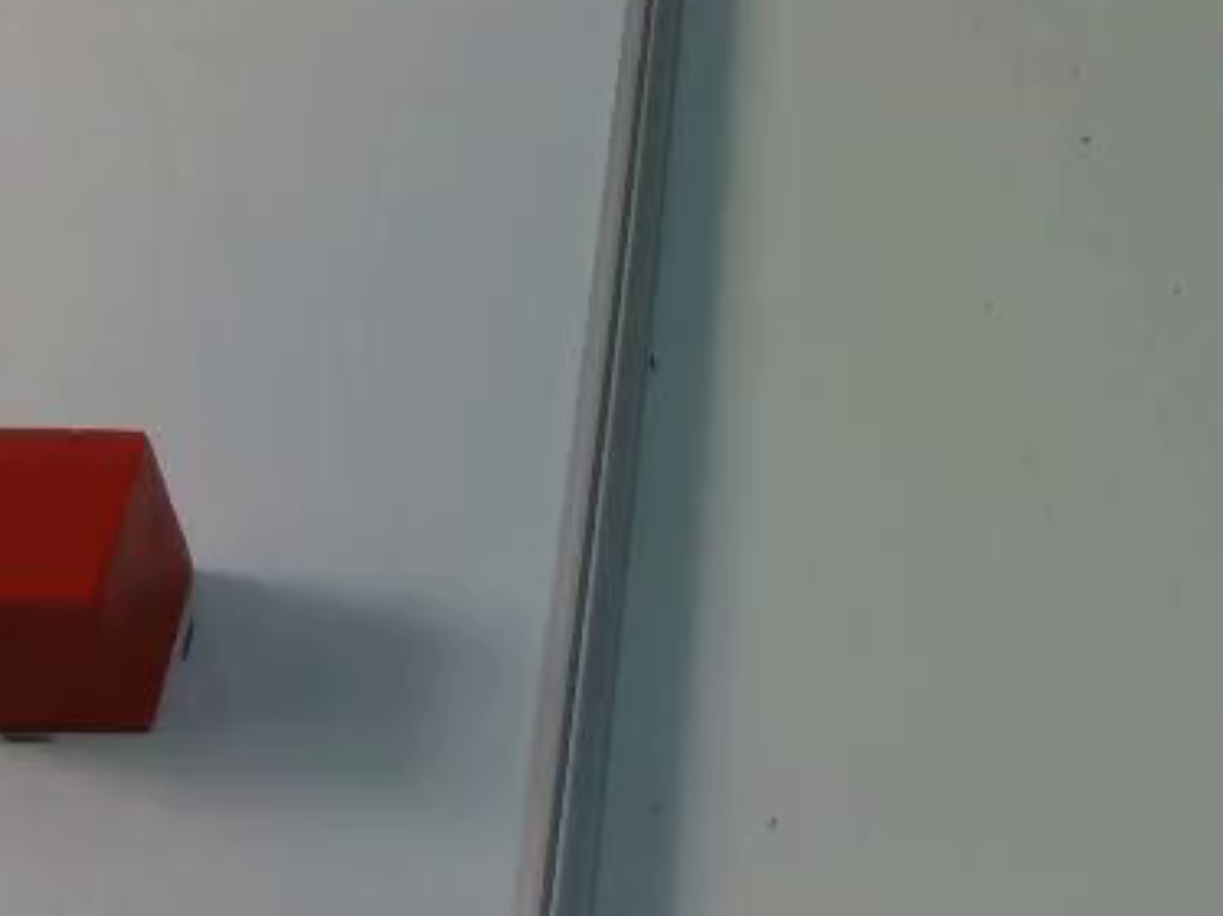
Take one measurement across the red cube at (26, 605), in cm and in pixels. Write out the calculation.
True span: about 6.8 cm
Endpoints: (26, 430), (26, 731)
Apparent span = 731 - 430 = 301 px
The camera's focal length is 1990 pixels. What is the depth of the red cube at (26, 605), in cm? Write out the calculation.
Distance from the camera = focal length * true span / apparent span = 1990 * 6.8 / 301 = 45.0 cm
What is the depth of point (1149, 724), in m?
0.465
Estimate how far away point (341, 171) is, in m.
0.590
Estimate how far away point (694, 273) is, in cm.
57.1
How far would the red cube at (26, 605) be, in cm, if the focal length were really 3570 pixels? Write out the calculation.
Distance from the camera = focal length * true span / apparent span = 3570 * 6.8 / 301 = 80.7 cm
